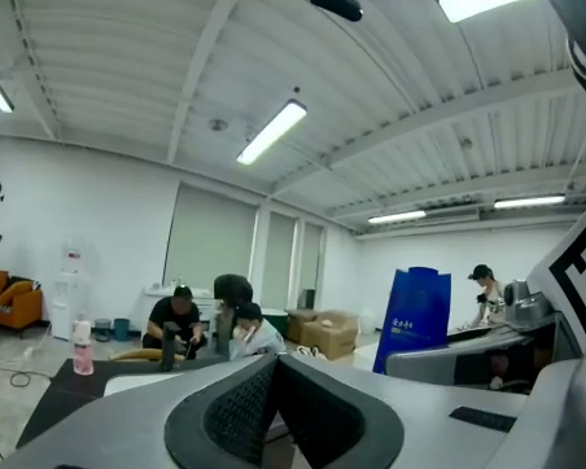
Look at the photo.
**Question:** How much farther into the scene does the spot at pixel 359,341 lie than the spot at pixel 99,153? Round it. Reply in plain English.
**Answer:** The spot at pixel 359,341 is 1.4 meters farther back.

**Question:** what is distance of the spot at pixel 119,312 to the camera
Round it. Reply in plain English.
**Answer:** Approximately 2.1 meters.

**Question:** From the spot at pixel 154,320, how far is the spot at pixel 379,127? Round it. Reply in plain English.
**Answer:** Just about 3.1 meters.

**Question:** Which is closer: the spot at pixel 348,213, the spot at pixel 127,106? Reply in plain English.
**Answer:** The spot at pixel 127,106 is closer to the camera.

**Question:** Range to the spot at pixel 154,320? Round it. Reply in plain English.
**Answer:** About 1.5 meters.

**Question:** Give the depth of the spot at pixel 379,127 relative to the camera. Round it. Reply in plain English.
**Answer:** 2.1 meters, roughly.

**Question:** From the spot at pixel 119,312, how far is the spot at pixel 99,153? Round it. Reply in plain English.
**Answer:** 2.5 meters or so.

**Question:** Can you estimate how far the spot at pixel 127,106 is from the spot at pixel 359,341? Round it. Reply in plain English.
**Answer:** They're about 5.3 meters apart.

